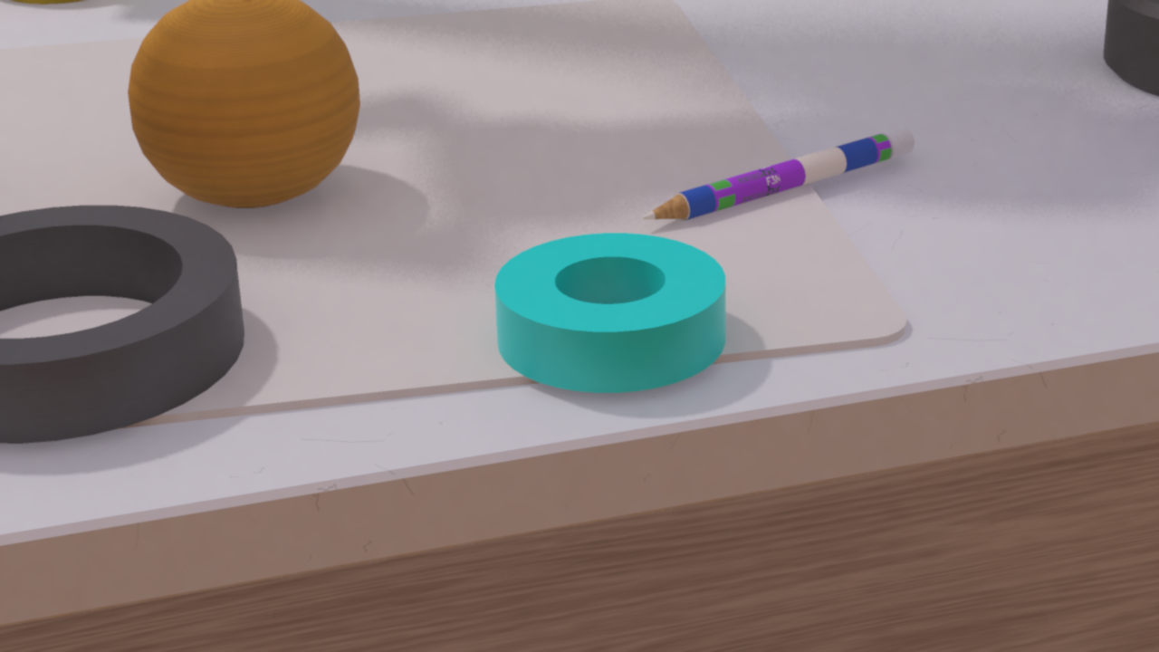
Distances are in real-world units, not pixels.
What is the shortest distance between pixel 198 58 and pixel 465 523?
0.19 meters

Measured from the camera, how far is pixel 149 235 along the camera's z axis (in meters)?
0.62

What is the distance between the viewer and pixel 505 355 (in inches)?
23.36

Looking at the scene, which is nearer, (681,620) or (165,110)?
(165,110)

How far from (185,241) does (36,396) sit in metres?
0.08

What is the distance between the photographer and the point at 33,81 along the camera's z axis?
82.0 centimetres

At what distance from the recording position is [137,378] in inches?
22.18

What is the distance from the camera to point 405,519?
21.77 inches

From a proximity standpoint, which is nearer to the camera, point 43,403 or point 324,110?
point 43,403

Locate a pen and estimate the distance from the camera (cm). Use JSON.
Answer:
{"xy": [785, 176], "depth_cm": 69.5}

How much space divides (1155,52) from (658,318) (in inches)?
11.44

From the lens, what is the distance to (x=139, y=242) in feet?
2.06

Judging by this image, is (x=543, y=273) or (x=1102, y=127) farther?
(x=1102, y=127)

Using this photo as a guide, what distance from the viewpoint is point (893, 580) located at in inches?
61.71

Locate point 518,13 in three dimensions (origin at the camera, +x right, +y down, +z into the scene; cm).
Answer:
(-2.6, -13.3, 88.1)

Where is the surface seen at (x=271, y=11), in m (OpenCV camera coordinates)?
(-0.099, -0.101, 0.671)

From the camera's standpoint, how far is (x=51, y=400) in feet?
1.82

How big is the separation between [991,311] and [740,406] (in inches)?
3.79
